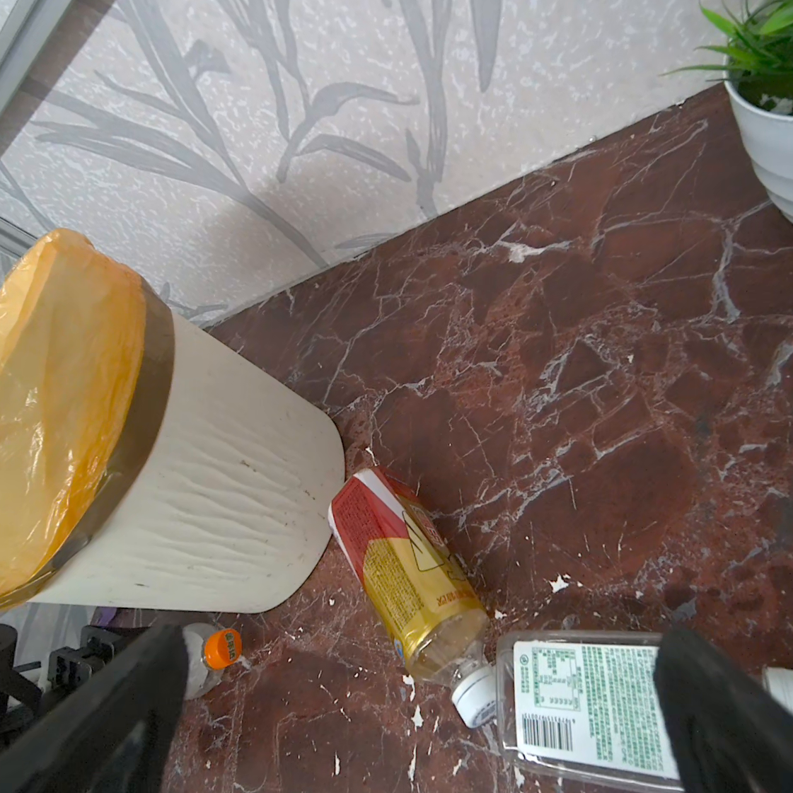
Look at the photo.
TCP correction for the green-and-white labelled bottle @ x=581, y=703 = Right 9.5 centimeters, down 18.1 centimeters
distance, fingertips to the red-and-yellow labelled bottle @ x=407, y=570 = 25.1 centimeters
the green-and-white labelled bottle @ x=581, y=703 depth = 26.1 centimeters
